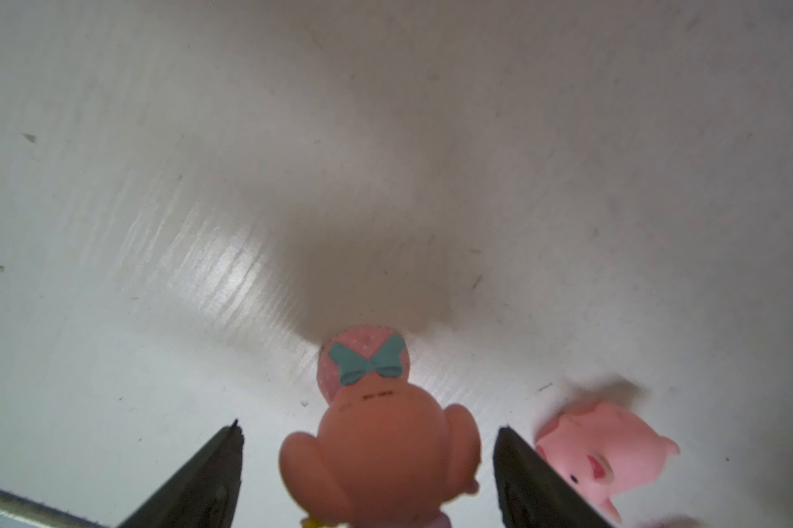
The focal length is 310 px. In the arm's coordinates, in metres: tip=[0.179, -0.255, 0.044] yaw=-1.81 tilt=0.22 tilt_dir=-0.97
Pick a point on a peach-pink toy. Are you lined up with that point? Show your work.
Peach-pink toy: at (381, 453)
Going straight down, the gripper lands at: (367, 443)
Error right in the picture ≈ 0.001 m
Error up in the picture ≈ 0.012 m, ignoring height (the point only appears below the landing spot because of the viewpoint)
Picture right, in the arm's axes = (cos(yaw), sin(yaw)) = (cos(-1.81), sin(-1.81)) = (-0.237, -0.972)
Picture up, in the arm's axes = (-sin(yaw), cos(yaw)) = (0.972, -0.237)
Move = error right × picture right + error up × picture up = 0.001 × (-0.237, -0.972) + 0.012 × (0.972, -0.237) = (0.011, -0.004) m
Target = tip + move = (0.179, -0.255) + (0.011, -0.004) = (0.190, -0.259) m
Distance to move = √(0.011² + (-0.004)²) = 0.012 m
Lined up (within 0.02 m)? 0.012 < 0.02, so yes
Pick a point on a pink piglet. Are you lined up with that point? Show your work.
Pink piglet: at (604, 453)
Going straight down, the gripper lands at: (367, 443)
Error right in the picture ≈ 0.097 m
Error up in the picture ≈ -0.026 m
Picture right, in the arm's axes = (cos(yaw), sin(yaw)) = (cos(-1.81), sin(-1.81)) = (-0.237, -0.972)
Picture up, in the arm's axes = (-sin(yaw), cos(yaw)) = (0.972, -0.237)
Move = error right × picture right + error up × picture up = 0.097 × (-0.237, -0.972) + (-0.026) × (0.972, -0.237) = (-0.048, -0.088) m
Target = tip + move = (0.179, -0.255) + (-0.048, -0.088) = (0.131, -0.343) m
Distance to move = √((-0.048)² + (-0.088)²) = 0.100 m
Lined up (within 0.02 m)? 0.100 ≥ 0.02, so no
